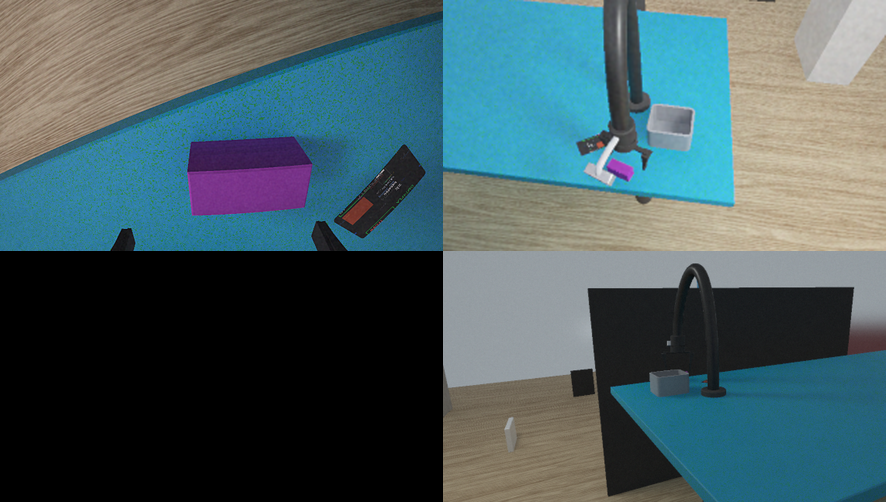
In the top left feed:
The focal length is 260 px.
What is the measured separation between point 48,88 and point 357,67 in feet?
3.43

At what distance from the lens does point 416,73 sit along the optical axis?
0.15 metres

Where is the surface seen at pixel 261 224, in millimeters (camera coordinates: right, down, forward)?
(31, 76, 188)

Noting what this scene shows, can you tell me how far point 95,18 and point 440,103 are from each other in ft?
3.06

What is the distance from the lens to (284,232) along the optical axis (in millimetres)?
193

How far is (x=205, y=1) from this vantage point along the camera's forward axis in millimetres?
777

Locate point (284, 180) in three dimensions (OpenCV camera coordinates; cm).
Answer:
(3.3, 2.8, 12.9)

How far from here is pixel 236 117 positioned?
0.504 feet

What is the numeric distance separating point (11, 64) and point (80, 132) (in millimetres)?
431

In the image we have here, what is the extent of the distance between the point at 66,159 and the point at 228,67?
75.4cm

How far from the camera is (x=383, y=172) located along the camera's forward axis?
177mm

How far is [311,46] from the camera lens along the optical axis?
0.85 m

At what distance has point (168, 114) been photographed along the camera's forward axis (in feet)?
0.49

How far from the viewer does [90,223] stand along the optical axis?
0.598ft

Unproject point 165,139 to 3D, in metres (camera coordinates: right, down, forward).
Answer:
(-0.035, 0.008, 0.156)

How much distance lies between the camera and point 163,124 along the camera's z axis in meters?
0.15
